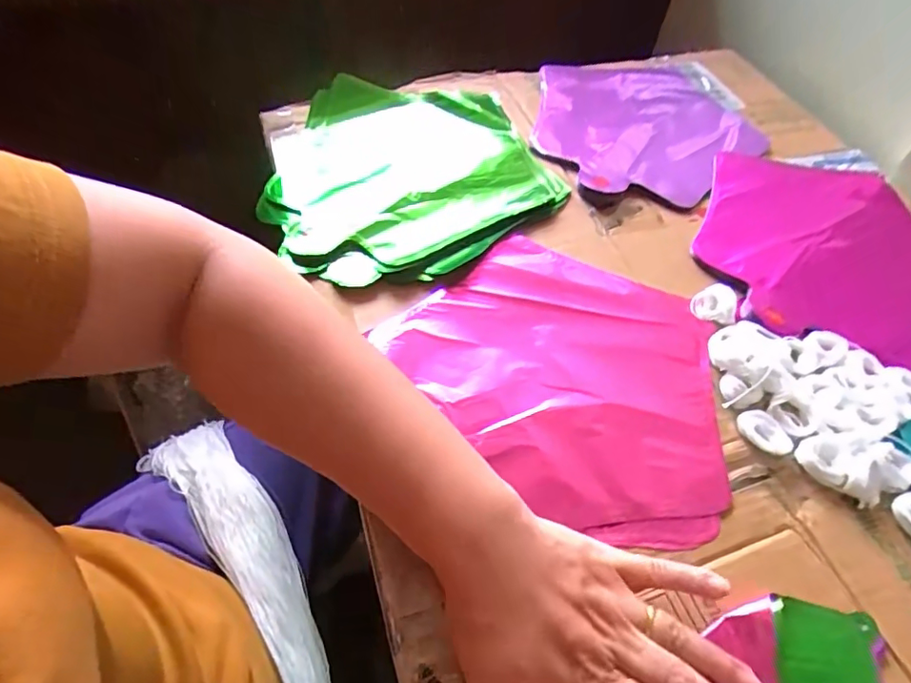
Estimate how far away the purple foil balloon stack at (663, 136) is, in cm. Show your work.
Opposite edges: (537, 113), (768, 149)
Physical span: about 24.9 cm
Apparent span = sqrt((768 - 537)^2 + (149 - 113)^2) = 234 px
Focal length: about 530 px
Distance from the camera = focal length * physical span / apparent span = 530 * 24.9 / 234 = 56.4 cm
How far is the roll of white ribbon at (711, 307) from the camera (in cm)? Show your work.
Opposite edges: (689, 305), (737, 305)
Physical span: about 3.7 cm
Apparent span = 737 - 689 = 48 px
Distance from the camera = focal length * physical span / apparent span = 530 * 3.7 / 48 = 40.9 cm
